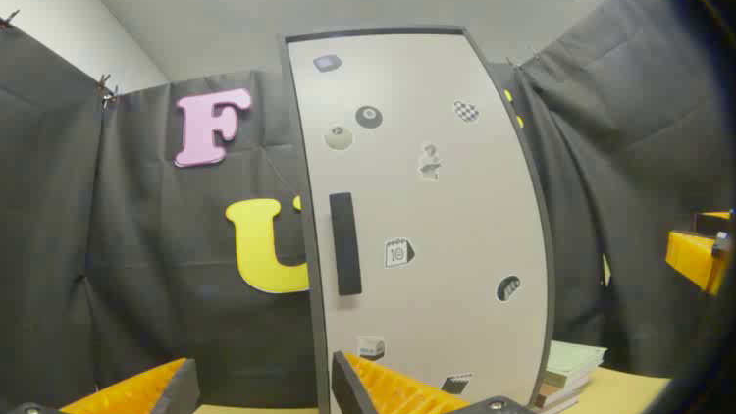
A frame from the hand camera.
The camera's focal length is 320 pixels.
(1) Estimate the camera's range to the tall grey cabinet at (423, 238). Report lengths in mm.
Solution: 522 mm
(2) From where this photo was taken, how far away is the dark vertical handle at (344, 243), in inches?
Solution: 18.9 in
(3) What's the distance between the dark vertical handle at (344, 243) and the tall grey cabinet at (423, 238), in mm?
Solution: 136 mm
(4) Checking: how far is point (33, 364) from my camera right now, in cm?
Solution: 37.4 cm
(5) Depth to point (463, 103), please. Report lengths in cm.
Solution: 59.9 cm
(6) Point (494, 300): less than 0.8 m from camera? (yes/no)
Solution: Yes
